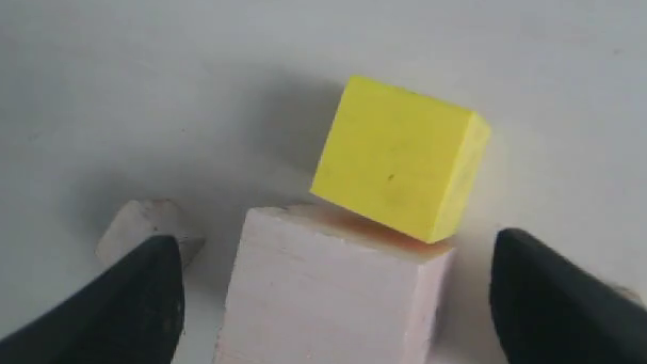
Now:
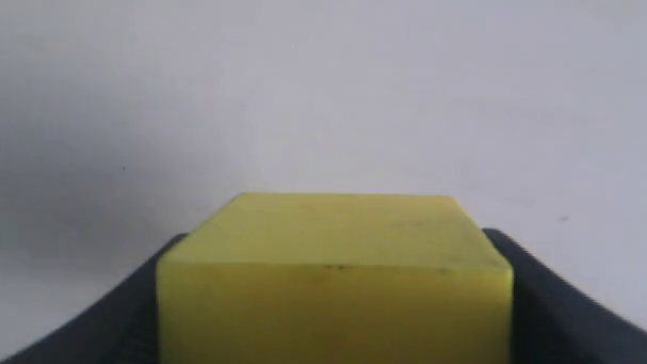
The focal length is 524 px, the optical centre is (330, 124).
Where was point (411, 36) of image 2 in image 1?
out of view
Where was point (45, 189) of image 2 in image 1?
[266, 55]
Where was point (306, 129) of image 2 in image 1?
[419, 4]
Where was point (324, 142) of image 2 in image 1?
[431, 11]
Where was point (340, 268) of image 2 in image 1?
moved
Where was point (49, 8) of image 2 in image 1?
out of view
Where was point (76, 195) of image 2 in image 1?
[282, 58]
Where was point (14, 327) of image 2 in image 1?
[249, 136]
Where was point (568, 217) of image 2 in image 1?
[622, 48]
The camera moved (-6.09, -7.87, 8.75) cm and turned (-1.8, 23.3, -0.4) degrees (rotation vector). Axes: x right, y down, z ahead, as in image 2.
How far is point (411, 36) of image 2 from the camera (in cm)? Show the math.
Same point in image 1: out of view, so can't triangulate
Depth ≈ 20.1 cm
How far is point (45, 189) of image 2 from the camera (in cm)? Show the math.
Same point in image 1: (266, 55)
Lens distortion: small
With the camera's turn undone = (266, 55) rotated by (1.8, -23.3, 0.4) degrees = (24, 25)
Parallax in y = 25 − 189 = -164 px
Pixels from centre = 25 − 124 = -99 px
Depth = (focal length × move down − pixels from centre × move ahead) / parallax = (524 × (-7.87) − (-99) × 8.75) / (-164) = (-4123.88 − (-866.25)) / (-164) = -3257.63 / (-164) = 19.9 cm
